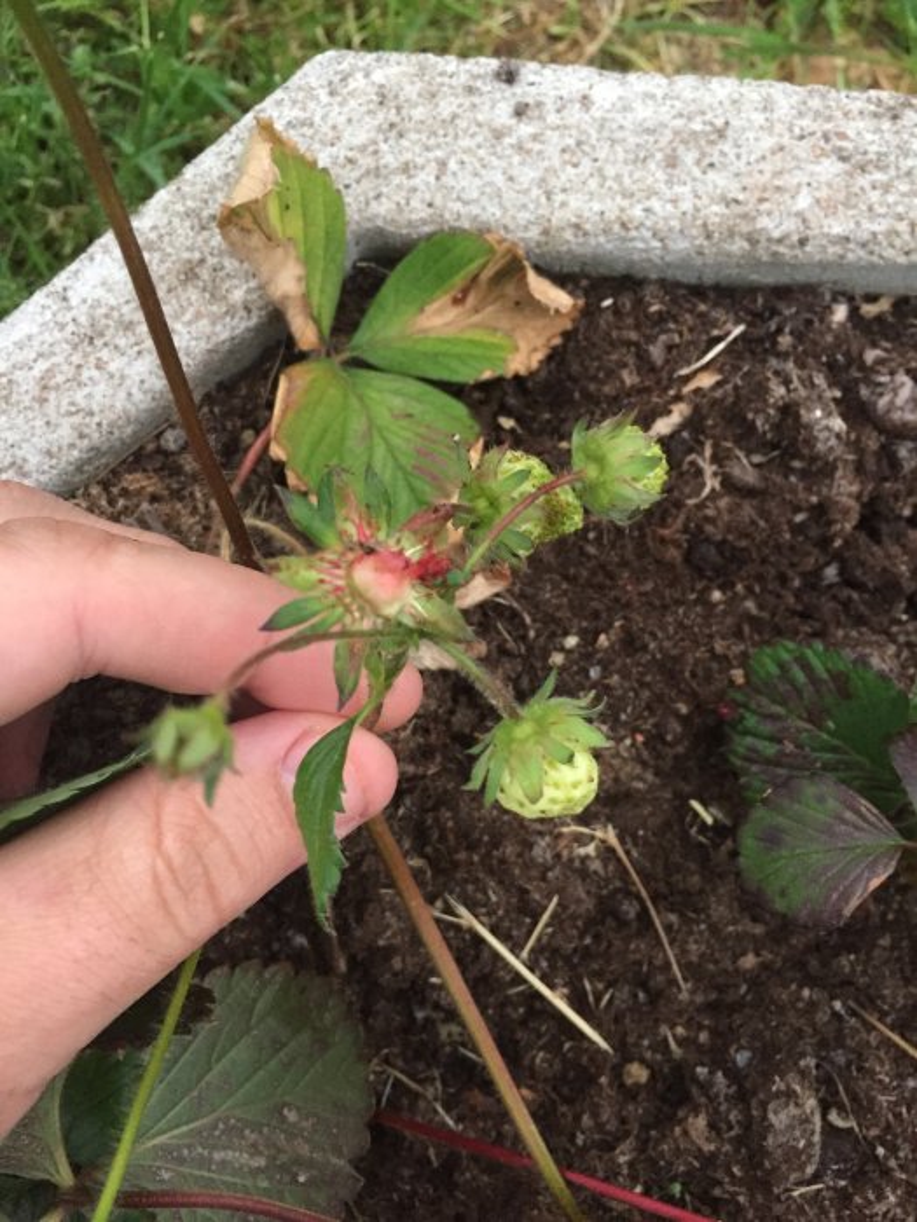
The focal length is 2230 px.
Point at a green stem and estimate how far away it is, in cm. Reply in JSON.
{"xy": [517, 515], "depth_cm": 31.4}
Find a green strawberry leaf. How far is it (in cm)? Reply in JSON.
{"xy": [290, 233], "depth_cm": 37.6}
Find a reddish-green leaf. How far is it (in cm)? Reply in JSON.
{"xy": [463, 311], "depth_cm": 39.2}
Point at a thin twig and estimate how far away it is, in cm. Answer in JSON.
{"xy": [638, 887], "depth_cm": 38.9}
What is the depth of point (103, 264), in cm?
39.3
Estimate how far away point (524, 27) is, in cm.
45.7
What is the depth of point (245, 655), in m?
0.344
